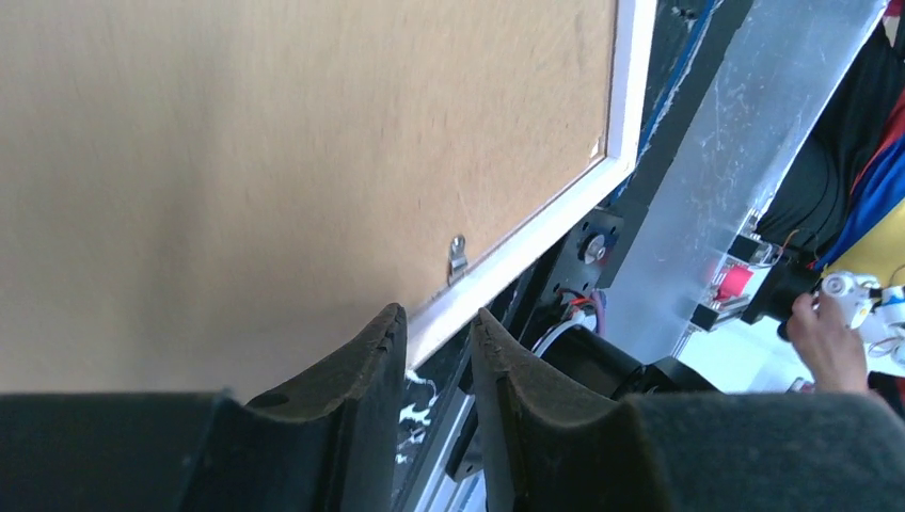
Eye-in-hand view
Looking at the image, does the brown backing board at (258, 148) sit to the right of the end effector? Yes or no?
no
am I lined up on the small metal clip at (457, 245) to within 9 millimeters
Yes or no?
no
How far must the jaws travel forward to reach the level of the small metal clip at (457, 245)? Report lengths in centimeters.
4.8 centimeters
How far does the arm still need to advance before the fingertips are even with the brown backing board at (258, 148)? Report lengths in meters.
0.014 meters
